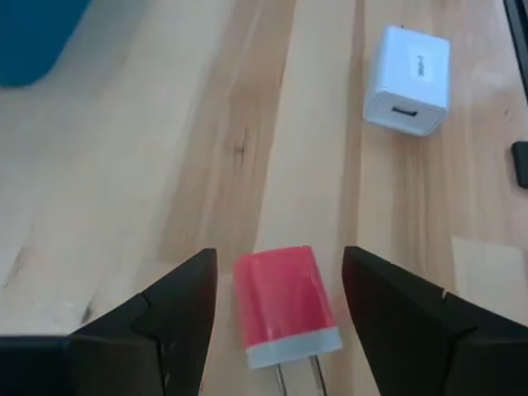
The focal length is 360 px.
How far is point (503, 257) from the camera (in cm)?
17.1
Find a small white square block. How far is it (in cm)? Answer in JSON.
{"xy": [407, 97], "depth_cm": 17.7}
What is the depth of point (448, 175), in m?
0.19
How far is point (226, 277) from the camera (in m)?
0.15
